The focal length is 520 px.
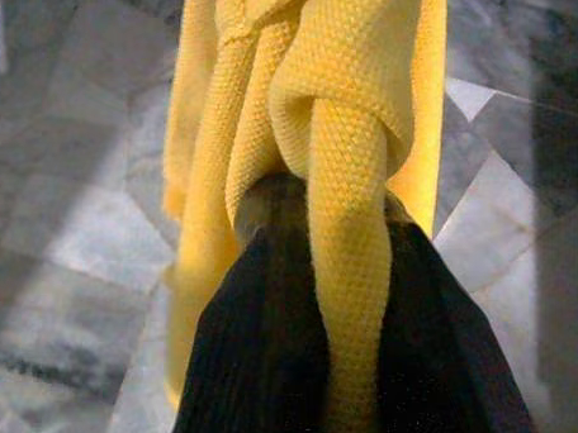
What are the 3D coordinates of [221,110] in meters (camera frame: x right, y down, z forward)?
(-0.012, -0.019, 0.089)

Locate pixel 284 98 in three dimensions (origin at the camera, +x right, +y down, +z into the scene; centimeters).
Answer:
(-0.1, -1.5, 6.5)

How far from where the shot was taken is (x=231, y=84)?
0.084m

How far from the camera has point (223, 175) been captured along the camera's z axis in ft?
0.317

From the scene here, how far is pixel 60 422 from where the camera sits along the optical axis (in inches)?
26.53

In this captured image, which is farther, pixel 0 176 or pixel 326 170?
pixel 0 176

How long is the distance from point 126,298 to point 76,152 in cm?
29.3

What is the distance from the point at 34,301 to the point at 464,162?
0.724 m

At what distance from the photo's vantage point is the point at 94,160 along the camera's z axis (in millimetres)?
875

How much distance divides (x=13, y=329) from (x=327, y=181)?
2.631ft

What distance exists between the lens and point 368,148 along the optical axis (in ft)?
0.198

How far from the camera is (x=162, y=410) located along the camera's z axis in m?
0.686

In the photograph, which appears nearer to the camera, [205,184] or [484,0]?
[205,184]

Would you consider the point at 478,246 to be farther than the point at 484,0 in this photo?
No

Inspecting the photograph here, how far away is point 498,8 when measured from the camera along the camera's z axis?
1067 millimetres

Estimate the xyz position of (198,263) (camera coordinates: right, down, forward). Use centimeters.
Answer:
(-2.0, 1.0, 11.1)

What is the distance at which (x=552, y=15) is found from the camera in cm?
105.1

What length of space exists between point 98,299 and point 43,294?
0.084 metres

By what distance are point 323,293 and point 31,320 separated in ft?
2.602

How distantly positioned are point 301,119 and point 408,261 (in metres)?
0.023

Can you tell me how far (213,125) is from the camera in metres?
0.092

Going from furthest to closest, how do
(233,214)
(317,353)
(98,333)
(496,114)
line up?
(496,114), (98,333), (233,214), (317,353)

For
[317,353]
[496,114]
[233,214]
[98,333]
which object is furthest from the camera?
[496,114]
